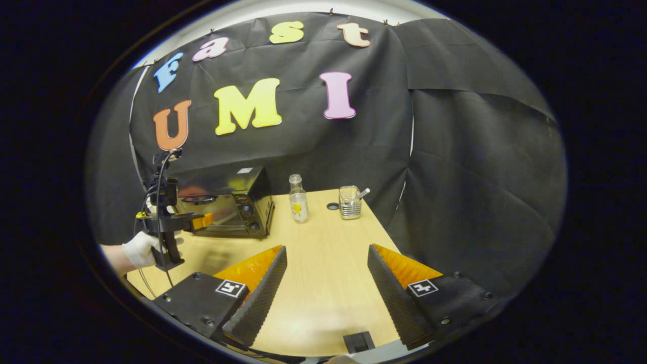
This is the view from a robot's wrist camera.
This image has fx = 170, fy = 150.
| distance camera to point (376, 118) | 0.76 meters |
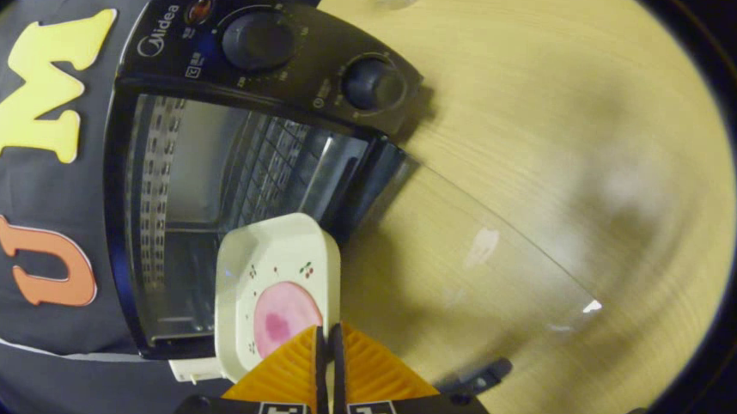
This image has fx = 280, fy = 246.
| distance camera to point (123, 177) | 0.10 meters |
